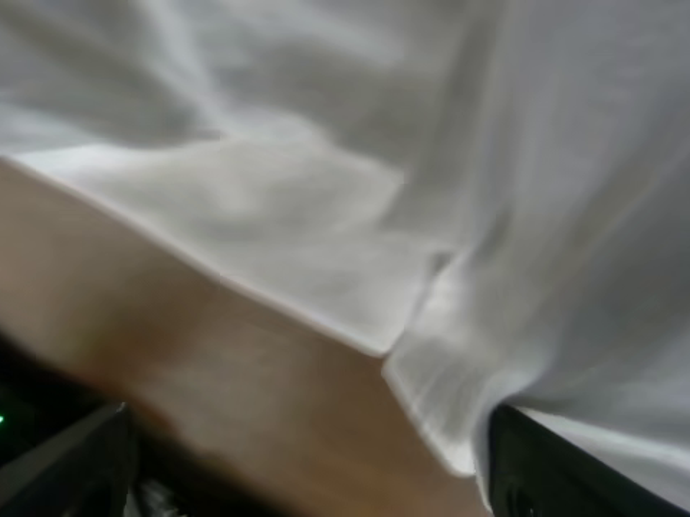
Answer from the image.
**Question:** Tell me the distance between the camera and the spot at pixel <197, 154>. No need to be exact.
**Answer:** 13 cm.

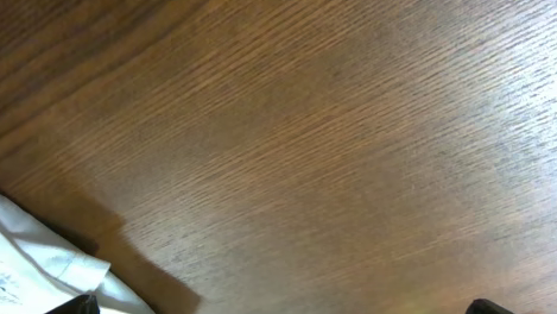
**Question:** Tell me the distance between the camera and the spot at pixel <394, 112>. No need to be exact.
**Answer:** 19 cm.

